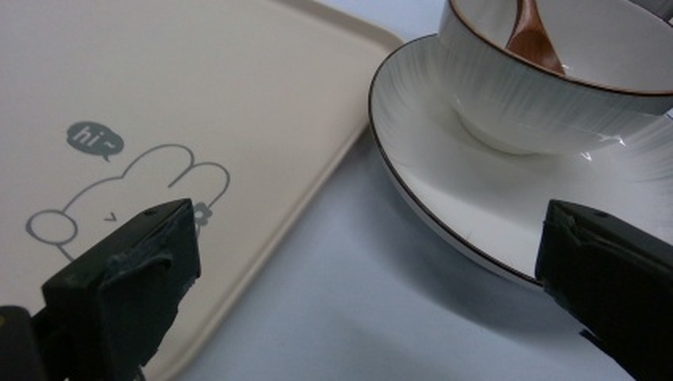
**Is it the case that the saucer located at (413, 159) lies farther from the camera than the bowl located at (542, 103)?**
yes

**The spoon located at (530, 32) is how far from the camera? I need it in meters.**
around 0.186 meters

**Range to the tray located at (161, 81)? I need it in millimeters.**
around 207 millimeters

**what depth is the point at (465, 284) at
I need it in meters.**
around 0.157 meters

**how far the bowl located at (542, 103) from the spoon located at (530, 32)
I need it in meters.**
around 0.071 meters

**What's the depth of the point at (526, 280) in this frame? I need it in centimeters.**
around 12.7 centimeters

